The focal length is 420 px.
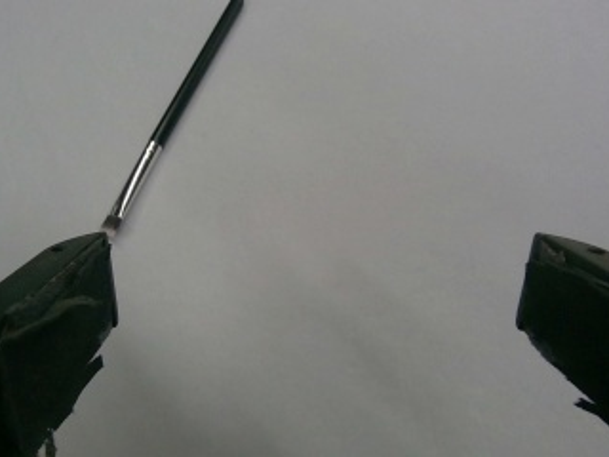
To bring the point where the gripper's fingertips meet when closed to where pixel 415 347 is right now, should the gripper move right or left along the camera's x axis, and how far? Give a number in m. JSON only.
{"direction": "right", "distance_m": 0.044}

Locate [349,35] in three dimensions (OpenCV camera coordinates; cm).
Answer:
(2.4, -10.4, 22.4)

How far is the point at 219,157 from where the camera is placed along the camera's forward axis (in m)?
0.198

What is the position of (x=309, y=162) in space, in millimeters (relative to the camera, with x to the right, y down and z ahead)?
(2, -31, 198)

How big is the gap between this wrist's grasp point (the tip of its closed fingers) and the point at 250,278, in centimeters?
7.2

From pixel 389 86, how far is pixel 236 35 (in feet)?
0.285

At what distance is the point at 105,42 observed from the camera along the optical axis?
220 mm

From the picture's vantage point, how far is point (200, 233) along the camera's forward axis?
0.608 feet

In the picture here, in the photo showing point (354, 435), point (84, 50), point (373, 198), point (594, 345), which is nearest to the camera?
point (594, 345)

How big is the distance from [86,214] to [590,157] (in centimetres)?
23.7

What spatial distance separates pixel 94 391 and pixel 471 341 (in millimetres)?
155

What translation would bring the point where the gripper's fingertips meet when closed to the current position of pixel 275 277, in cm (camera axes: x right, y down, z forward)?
(-1.4, 1.5, 6.7)

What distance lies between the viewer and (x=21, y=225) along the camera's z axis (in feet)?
0.605

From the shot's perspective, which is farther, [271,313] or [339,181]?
[339,181]

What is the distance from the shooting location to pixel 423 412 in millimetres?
164

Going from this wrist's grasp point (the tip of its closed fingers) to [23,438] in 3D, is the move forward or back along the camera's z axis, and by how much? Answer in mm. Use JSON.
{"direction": "back", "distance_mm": 54}

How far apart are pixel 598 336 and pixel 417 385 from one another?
0.338 feet

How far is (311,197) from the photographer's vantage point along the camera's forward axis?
7.56 inches

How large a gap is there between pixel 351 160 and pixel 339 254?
0.153 feet

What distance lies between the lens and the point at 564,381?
168 mm

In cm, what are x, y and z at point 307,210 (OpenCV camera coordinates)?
(0.1, -0.8, 19.0)

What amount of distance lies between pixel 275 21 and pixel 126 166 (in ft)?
0.372

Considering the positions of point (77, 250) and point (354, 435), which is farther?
point (354, 435)

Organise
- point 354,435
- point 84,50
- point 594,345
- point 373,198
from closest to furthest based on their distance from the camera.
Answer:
point 594,345 < point 354,435 < point 373,198 < point 84,50

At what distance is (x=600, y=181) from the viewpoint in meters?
0.197

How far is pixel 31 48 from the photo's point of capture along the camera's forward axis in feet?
0.714

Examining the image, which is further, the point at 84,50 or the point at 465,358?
the point at 84,50
